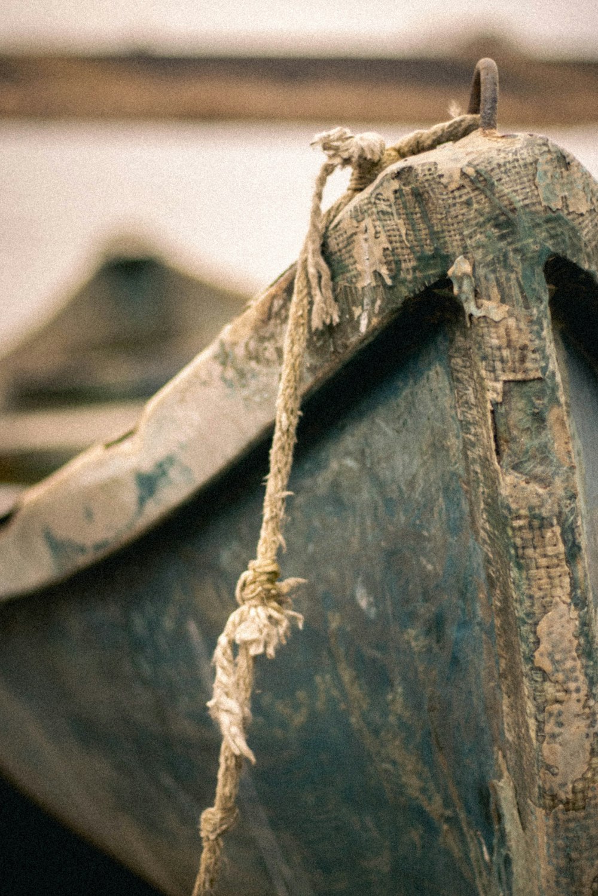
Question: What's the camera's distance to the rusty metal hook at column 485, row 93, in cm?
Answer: around 60.9cm

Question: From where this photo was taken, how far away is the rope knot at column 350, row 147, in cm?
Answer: around 61.6cm

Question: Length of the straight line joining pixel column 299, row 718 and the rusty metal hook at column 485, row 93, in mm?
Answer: around 471mm

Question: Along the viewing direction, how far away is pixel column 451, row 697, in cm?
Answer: around 68.0cm

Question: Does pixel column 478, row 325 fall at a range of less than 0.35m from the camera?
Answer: nope

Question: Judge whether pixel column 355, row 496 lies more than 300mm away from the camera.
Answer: yep

